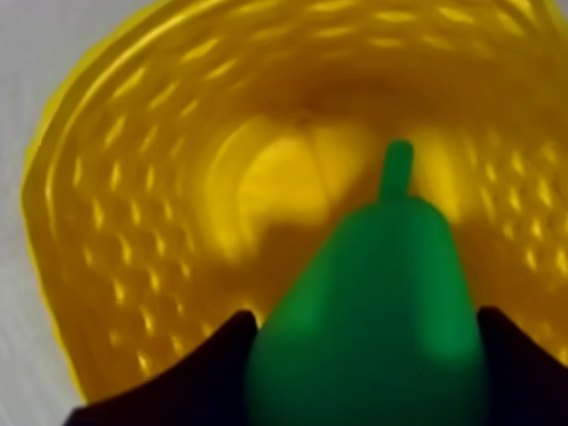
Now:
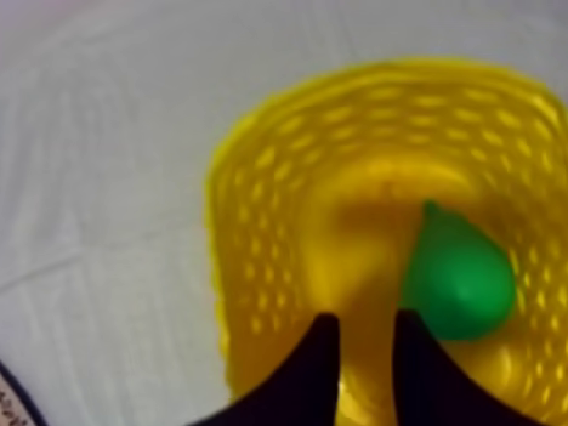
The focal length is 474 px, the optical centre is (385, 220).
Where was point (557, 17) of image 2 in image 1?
out of view
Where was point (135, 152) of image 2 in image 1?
[8, 135]
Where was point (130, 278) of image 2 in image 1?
[31, 288]
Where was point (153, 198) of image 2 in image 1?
hidden
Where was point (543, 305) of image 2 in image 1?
[532, 263]
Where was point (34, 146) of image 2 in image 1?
out of view
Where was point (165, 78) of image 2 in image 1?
[28, 37]
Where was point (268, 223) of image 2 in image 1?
[145, 209]
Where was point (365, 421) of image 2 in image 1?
hidden
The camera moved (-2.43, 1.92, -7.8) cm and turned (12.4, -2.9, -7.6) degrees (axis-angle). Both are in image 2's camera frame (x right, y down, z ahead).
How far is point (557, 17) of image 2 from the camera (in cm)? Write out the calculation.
Same point in image 1: out of view, so can't triangulate
Estimated depth ~ 32.8 cm
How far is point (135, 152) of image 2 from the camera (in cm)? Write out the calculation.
Same point in image 1: (8, 135)
Lens distortion: too large to triangulate
Estimated depth ~ 31.2 cm
